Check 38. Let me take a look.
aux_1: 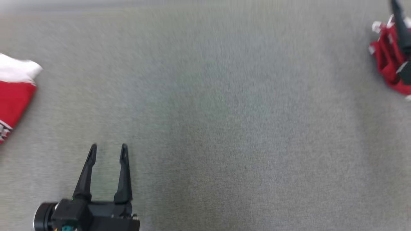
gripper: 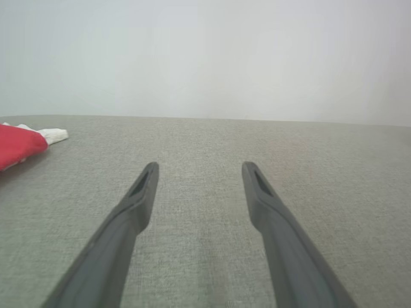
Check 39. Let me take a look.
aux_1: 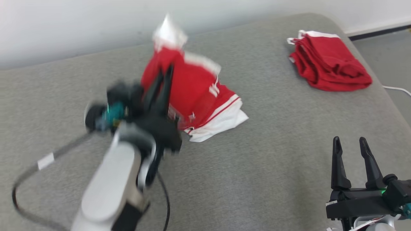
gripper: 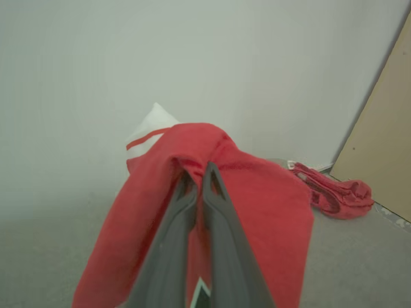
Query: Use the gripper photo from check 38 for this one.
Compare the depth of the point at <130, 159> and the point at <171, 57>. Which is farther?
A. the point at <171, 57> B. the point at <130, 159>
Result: A. the point at <171, 57>
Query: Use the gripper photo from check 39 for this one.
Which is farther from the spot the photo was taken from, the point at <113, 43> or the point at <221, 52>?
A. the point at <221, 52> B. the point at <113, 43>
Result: A. the point at <221, 52>
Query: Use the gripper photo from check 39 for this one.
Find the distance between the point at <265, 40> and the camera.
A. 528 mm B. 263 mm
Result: A. 528 mm
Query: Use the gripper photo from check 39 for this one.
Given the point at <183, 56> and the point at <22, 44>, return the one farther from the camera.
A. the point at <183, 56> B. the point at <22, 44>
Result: A. the point at <183, 56>
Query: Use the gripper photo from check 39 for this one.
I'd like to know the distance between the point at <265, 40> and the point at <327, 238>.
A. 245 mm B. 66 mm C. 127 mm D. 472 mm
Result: D. 472 mm
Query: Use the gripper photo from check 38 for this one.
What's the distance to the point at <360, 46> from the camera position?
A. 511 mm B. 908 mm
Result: A. 511 mm
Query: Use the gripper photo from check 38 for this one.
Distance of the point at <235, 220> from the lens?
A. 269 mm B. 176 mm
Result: B. 176 mm
